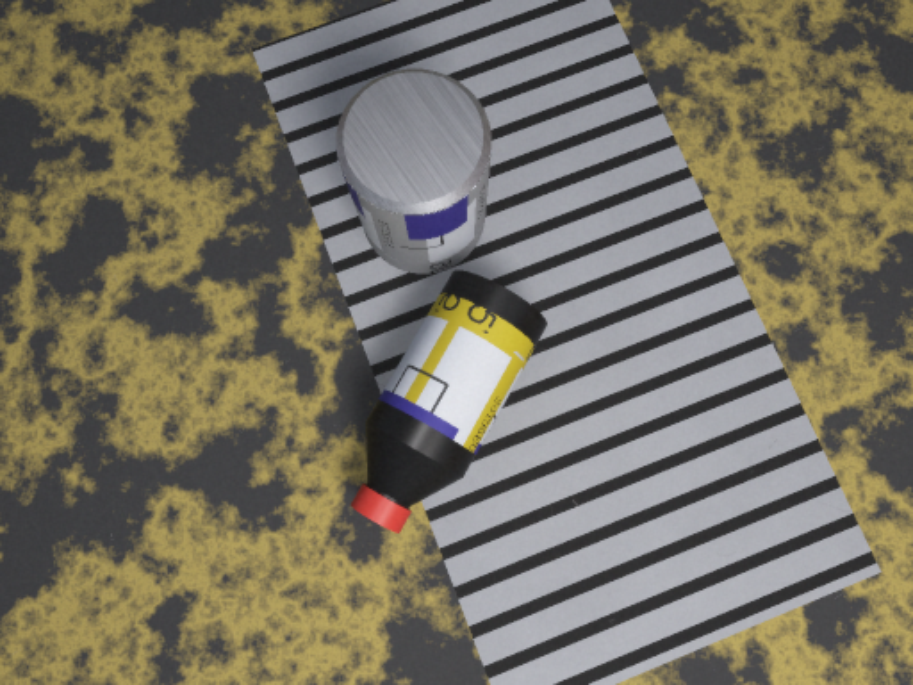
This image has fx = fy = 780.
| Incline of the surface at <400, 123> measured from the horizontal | 0 degrees |
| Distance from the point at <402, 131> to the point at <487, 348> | 4.5 in |
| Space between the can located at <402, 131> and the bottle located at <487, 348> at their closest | 0.4 in |
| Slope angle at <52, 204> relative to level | 0 degrees |
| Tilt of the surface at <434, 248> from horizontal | 90 degrees |
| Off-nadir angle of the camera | 11 degrees |
